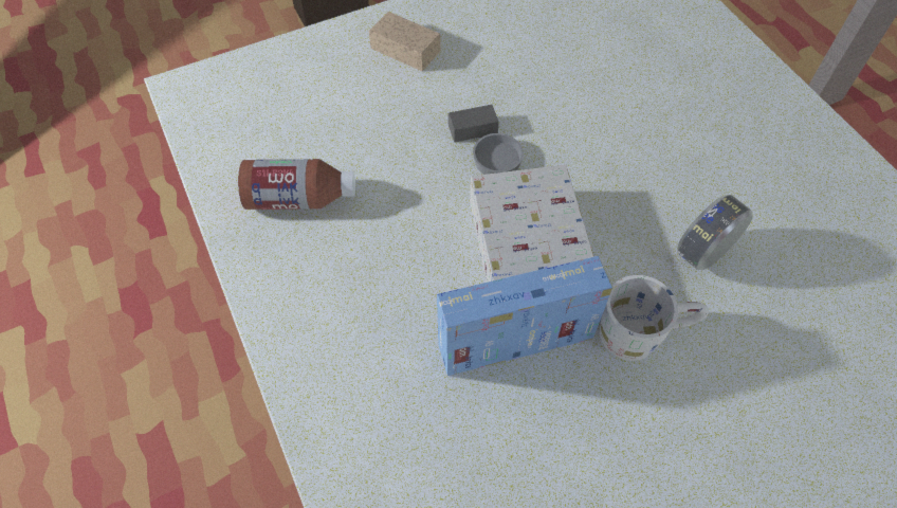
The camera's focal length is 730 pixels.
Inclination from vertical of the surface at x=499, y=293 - 90°
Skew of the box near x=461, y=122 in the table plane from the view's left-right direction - 15°
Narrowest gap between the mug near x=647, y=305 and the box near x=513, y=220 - 0.020m
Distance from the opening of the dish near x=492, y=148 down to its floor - 0.011m
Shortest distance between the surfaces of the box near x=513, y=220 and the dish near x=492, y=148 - 0.028m
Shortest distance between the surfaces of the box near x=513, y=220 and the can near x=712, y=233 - 0.097m
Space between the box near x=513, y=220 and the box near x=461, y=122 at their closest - 0.094m
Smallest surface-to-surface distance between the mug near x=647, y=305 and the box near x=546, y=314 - 0.004m
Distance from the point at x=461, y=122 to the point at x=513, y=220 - 0.178m
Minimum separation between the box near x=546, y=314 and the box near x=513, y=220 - 0.012m
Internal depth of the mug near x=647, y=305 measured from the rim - 0.056m
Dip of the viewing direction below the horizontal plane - 58°
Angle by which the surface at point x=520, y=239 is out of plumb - 90°
